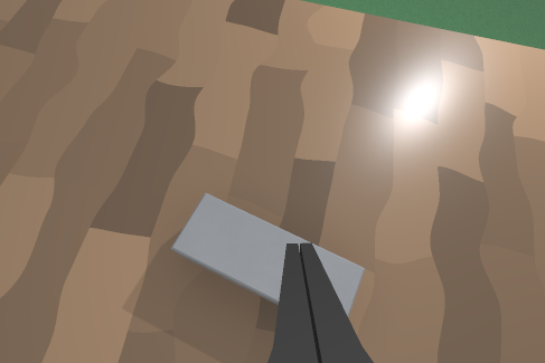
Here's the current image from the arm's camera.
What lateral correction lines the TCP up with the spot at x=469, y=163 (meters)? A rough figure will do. right 0.15 meters
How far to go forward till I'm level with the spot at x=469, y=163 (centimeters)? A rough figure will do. roughly 12 centimeters
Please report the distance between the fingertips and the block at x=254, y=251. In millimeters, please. roughly 48 millimeters
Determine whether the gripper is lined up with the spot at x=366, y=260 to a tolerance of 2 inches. no
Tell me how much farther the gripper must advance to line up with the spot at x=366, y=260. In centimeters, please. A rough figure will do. roughly 6 centimeters
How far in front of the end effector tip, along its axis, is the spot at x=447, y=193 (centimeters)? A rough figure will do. roughly 10 centimeters
